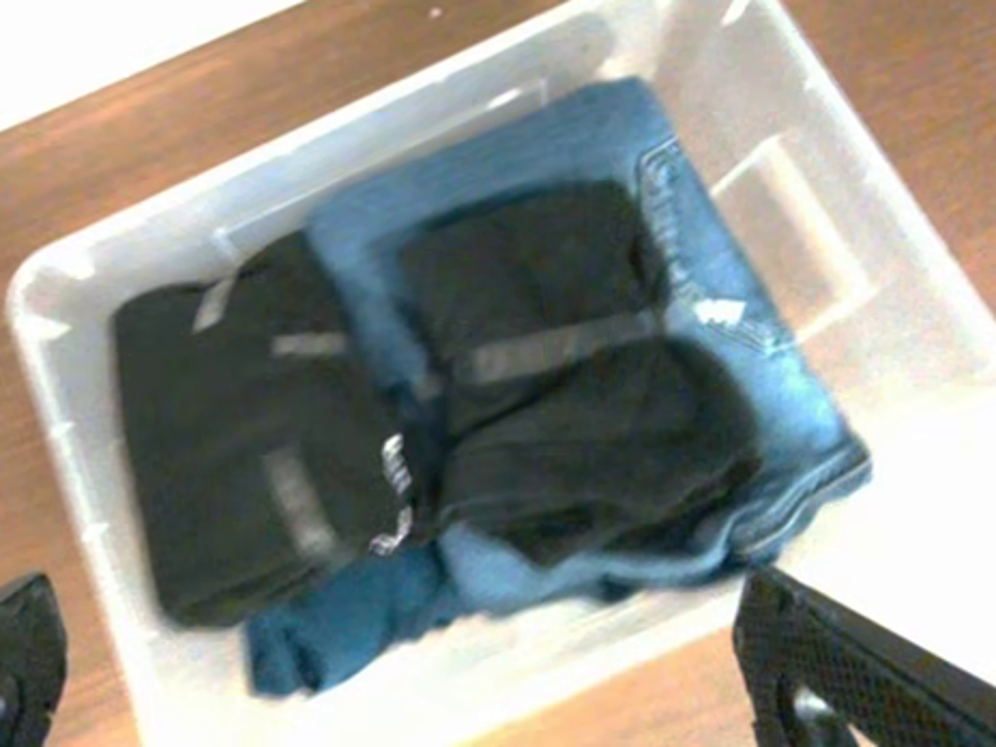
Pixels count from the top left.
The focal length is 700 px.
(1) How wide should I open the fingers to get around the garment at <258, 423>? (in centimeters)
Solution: Looks like 11.3 cm.
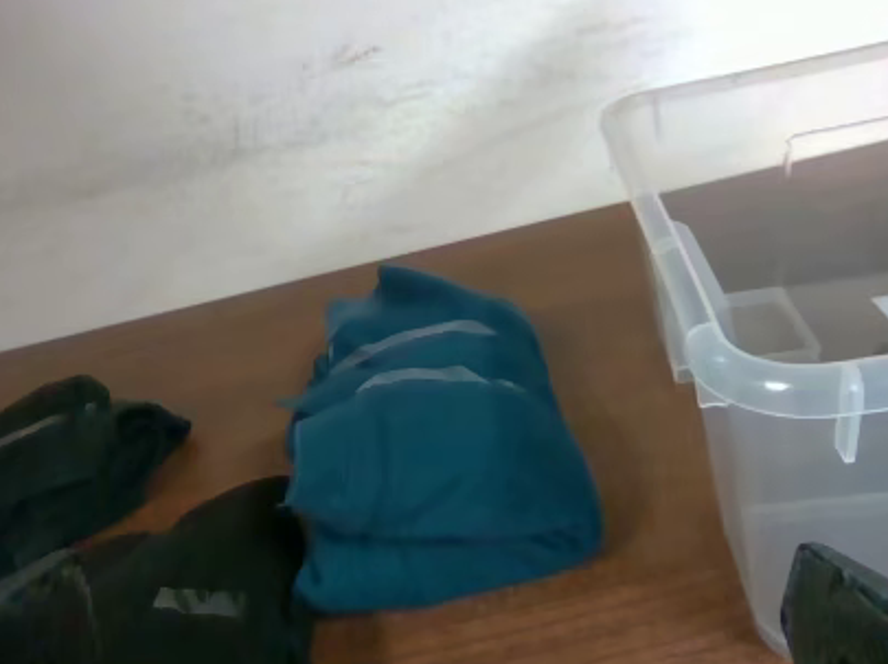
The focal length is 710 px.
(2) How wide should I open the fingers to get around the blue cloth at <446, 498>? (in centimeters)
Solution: Looks like 11.4 cm.
